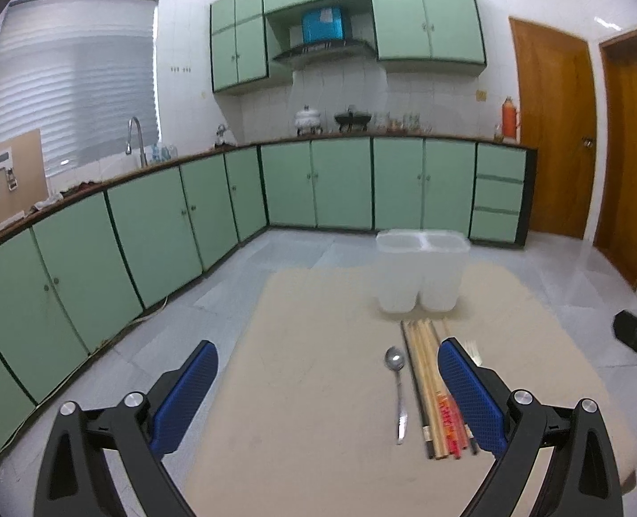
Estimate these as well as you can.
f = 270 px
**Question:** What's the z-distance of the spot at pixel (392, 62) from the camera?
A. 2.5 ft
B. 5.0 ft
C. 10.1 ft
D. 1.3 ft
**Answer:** B.

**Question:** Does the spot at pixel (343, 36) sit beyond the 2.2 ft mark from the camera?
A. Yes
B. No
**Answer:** A.

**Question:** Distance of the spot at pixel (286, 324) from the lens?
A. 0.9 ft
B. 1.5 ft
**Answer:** B.

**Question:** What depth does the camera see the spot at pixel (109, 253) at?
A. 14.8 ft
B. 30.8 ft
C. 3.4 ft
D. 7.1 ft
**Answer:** C.

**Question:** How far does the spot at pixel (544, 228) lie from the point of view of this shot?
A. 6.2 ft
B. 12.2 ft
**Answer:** A.

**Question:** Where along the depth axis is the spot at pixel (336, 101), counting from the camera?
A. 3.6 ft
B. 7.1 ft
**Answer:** B.

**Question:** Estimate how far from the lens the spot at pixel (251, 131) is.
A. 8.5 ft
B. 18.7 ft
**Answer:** A.

